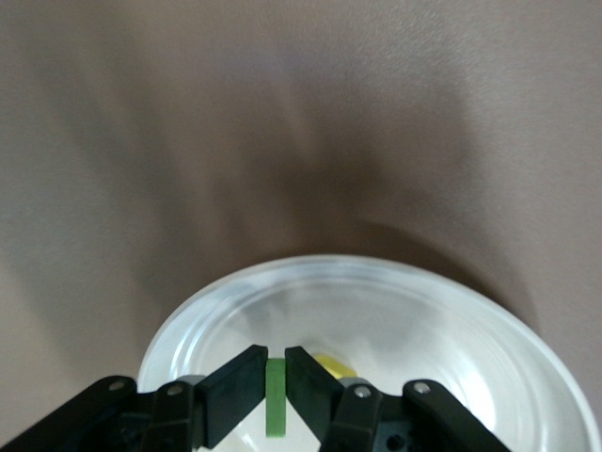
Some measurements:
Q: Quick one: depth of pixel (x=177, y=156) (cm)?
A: 15.7
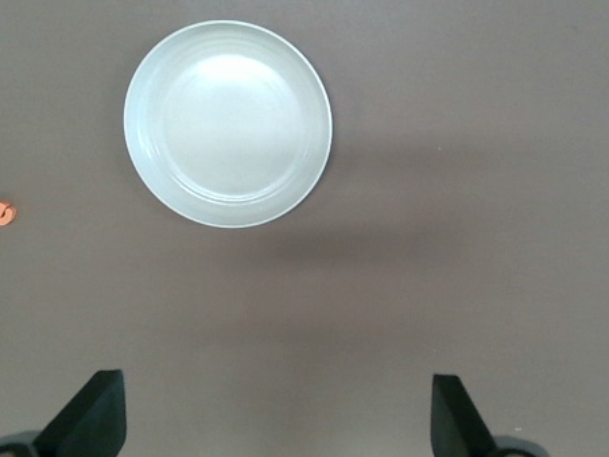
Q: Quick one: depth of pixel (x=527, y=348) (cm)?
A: 57.8
